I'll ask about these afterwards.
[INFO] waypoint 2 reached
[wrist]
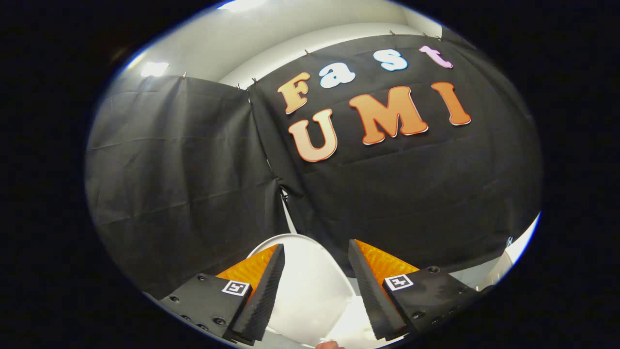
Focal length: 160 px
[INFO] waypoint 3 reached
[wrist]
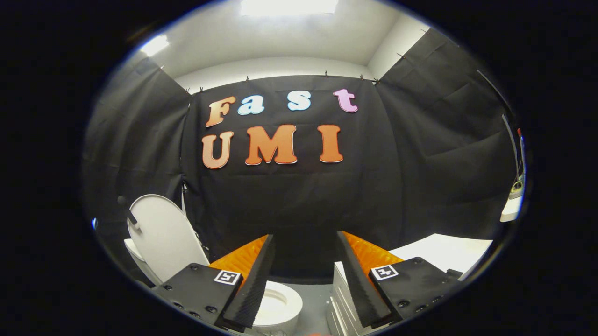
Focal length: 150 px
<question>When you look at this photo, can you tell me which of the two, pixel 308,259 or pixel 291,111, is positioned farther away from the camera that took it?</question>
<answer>pixel 291,111</answer>
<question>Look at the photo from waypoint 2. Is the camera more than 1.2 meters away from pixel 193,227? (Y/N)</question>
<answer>N.</answer>
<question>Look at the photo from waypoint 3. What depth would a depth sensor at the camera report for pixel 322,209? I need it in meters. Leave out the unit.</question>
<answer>0.976</answer>
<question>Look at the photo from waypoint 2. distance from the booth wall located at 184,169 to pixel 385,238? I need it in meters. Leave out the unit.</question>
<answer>1.257</answer>
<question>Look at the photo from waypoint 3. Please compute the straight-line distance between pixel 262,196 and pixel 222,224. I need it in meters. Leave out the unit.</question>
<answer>0.463</answer>
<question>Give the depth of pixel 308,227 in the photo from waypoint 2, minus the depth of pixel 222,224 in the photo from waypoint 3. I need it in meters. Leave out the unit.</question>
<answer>0.250</answer>
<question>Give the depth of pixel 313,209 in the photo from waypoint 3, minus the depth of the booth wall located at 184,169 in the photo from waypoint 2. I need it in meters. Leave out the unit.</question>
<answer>0.350</answer>
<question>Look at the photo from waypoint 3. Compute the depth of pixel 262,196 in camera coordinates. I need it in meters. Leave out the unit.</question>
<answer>1.013</answer>
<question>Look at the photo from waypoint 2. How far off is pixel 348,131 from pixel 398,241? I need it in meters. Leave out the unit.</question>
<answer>0.832</answer>
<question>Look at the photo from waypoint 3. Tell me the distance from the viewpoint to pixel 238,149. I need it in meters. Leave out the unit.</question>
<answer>1.065</answer>
